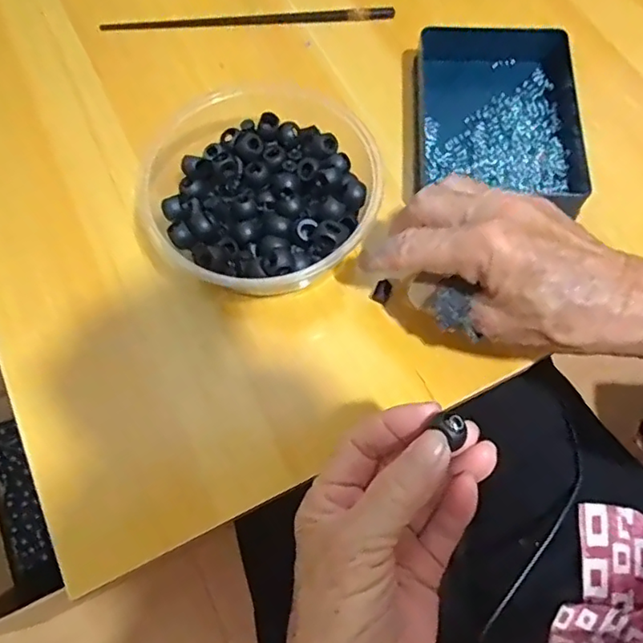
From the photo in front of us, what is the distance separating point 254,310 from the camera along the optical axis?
0.36 m

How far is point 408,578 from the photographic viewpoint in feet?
0.86

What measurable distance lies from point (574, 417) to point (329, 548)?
25.9cm

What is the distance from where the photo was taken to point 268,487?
325 mm

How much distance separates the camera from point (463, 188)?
1.008ft

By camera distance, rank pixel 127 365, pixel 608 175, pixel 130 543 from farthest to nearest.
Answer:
pixel 608 175 > pixel 127 365 > pixel 130 543

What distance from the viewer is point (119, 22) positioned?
46.2 cm

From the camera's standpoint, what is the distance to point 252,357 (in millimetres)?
356

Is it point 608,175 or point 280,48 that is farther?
point 280,48

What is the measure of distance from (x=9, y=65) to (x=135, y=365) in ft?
0.94

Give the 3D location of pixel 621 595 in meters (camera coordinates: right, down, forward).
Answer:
(0.188, 0.171, 0.354)

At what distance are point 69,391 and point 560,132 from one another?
37.3 cm

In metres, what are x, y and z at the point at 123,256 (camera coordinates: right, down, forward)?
(-0.136, -0.044, 0.387)

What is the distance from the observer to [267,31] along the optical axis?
1.509 feet

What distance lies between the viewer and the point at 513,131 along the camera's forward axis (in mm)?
405

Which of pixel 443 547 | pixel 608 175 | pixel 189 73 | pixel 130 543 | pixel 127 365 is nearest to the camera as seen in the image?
pixel 443 547

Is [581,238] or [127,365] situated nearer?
[581,238]

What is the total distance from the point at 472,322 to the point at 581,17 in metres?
0.32

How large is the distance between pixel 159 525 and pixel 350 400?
0.425ft

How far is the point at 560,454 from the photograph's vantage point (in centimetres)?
40.8

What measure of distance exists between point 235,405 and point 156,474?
60 mm

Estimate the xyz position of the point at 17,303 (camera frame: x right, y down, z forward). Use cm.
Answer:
(-20.0, -1.2, 37.2)
